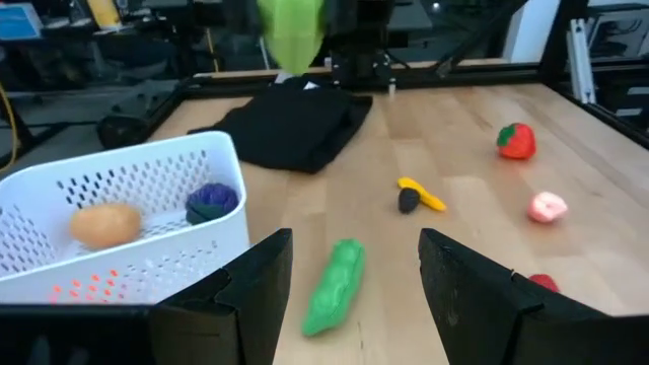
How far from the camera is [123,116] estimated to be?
1.704 feet

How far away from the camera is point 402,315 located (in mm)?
251

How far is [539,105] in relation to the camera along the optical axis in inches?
21.80

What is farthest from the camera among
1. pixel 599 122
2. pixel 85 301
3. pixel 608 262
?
pixel 599 122

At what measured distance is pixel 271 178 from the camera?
0.412 m

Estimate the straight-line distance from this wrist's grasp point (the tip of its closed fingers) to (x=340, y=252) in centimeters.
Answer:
16.5

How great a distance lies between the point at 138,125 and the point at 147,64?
266.7 centimetres

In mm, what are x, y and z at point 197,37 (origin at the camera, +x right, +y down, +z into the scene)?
(-863, -986, 2160)

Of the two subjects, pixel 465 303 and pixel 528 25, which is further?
pixel 528 25

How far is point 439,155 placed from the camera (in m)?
0.438

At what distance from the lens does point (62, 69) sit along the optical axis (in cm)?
307.8

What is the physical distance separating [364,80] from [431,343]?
512 mm

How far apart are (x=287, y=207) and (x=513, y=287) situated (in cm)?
30.9

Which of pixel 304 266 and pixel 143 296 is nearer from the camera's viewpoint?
pixel 143 296

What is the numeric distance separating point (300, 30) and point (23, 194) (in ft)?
0.919

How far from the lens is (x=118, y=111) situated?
2.789 metres

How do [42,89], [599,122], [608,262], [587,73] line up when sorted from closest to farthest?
[608,262] → [599,122] → [587,73] → [42,89]

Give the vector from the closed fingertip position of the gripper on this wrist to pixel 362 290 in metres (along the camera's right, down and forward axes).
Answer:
(0.019, 0.068, 0.162)

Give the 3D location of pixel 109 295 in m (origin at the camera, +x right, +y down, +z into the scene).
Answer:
(-0.151, 0.076, 0.224)

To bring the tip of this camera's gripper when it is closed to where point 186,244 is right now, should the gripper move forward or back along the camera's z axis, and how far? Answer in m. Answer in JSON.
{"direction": "forward", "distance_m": 0.113}

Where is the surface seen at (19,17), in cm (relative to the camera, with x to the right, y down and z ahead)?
(-149.4, -81.6, 158.5)

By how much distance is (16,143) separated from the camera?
2217 millimetres

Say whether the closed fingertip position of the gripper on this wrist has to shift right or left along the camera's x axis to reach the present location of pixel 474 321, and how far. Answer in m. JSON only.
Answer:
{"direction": "right", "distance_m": 0.022}

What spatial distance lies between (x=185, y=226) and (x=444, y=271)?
1.029 feet

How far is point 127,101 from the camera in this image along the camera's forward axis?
9.601ft

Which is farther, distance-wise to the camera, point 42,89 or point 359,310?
point 42,89

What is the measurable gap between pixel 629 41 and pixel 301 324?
393.1 cm
